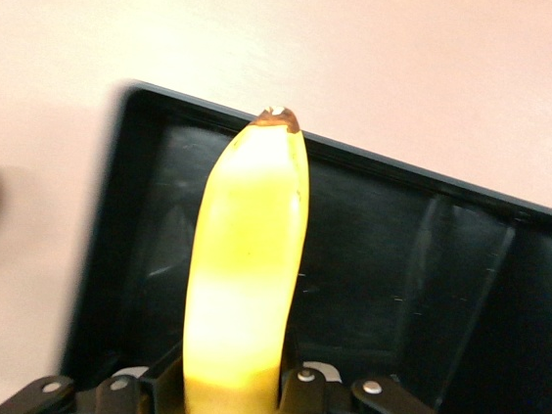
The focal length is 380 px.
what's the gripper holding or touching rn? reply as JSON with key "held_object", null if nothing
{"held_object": "banana"}
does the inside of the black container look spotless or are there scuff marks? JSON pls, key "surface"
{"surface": "scuff marks"}
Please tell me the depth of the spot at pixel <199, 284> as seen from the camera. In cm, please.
11.5 cm, roughly.
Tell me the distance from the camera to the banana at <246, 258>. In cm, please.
Around 11.4 cm.
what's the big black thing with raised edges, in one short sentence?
It's a black tray or bin.
